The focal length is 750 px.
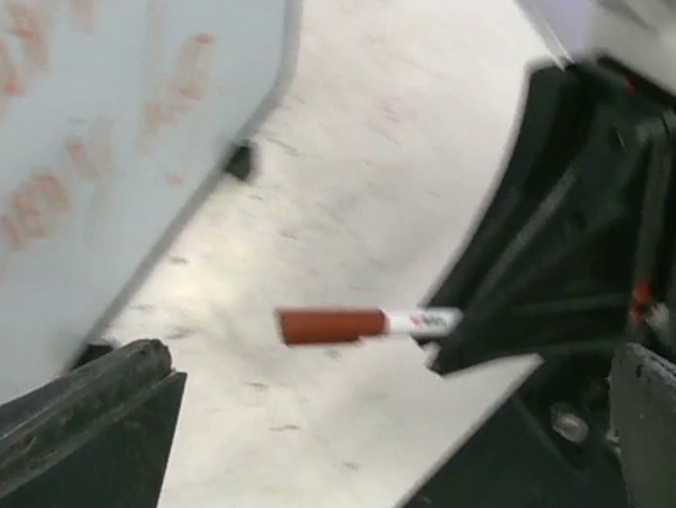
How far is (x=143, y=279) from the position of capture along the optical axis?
0.426 m

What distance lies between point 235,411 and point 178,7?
0.213 m

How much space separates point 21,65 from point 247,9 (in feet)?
0.558

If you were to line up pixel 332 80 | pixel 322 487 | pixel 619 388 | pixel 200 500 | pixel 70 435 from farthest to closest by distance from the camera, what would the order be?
pixel 332 80 → pixel 322 487 → pixel 200 500 → pixel 619 388 → pixel 70 435

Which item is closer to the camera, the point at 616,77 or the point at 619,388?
the point at 619,388

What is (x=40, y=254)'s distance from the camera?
306mm

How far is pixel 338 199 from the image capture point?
520 mm

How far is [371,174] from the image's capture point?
545 millimetres

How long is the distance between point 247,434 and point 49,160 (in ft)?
0.644

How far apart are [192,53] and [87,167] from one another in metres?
0.080

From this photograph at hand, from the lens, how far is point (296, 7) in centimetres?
46.4

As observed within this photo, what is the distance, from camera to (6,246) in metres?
0.282

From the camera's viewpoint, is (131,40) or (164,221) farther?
(164,221)

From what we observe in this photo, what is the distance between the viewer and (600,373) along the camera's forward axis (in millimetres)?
566

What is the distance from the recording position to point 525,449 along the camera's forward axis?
0.510 m

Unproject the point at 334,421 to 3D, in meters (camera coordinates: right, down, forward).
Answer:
(-0.001, 0.100, 0.449)

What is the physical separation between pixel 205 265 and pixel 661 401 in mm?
360

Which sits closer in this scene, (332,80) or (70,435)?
(70,435)

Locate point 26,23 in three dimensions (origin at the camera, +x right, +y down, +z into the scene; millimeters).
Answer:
(-95, -71, 243)

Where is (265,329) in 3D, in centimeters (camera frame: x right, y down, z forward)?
(-4.2, 4.5, 45.1)

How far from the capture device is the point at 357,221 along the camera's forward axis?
0.520 meters

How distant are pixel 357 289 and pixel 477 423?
122 mm

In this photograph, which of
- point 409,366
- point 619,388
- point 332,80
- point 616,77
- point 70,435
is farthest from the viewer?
point 332,80
